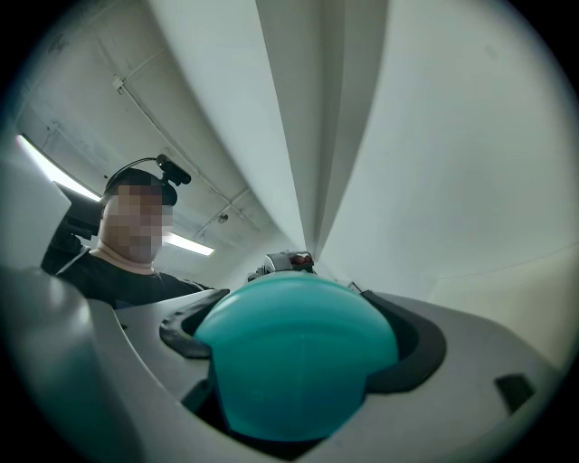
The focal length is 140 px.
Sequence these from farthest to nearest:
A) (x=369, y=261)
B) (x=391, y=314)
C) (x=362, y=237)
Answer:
(x=369, y=261)
(x=362, y=237)
(x=391, y=314)

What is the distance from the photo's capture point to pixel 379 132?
0.261 meters

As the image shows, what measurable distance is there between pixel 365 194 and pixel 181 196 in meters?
2.405

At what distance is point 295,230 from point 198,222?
2.053 m

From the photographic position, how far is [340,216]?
29.55 inches

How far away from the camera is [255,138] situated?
1.629ft

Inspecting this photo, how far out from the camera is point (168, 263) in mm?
2470

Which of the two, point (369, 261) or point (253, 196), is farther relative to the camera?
point (253, 196)

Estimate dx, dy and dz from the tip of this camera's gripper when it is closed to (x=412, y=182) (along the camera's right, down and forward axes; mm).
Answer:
(312, -170, 171)

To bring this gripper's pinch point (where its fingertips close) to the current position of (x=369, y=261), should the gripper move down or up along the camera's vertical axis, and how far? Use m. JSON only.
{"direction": "down", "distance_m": 0.173}

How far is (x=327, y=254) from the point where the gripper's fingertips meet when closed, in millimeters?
1654

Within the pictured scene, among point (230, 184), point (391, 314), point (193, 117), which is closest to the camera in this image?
point (391, 314)

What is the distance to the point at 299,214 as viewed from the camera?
2.562 ft

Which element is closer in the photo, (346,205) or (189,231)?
(346,205)

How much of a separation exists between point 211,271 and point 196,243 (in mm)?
1986

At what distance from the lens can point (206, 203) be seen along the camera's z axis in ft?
7.143

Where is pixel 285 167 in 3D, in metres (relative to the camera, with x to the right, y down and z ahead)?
(-0.029, -0.218, 0.473)

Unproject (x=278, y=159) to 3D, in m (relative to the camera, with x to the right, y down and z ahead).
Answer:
(-0.055, -0.250, 0.469)

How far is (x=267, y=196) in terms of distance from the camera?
1.305m

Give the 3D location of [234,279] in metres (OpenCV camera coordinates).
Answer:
(-1.588, 1.417, 3.420)

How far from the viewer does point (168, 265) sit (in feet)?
8.189

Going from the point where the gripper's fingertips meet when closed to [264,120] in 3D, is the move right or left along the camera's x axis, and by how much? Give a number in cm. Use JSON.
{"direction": "left", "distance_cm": 7.8}

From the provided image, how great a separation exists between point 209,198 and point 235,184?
0.542m

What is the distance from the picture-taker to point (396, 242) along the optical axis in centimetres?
48.4

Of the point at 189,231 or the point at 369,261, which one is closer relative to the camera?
the point at 369,261

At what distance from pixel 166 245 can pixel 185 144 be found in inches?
84.36

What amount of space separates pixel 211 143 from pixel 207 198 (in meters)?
1.019
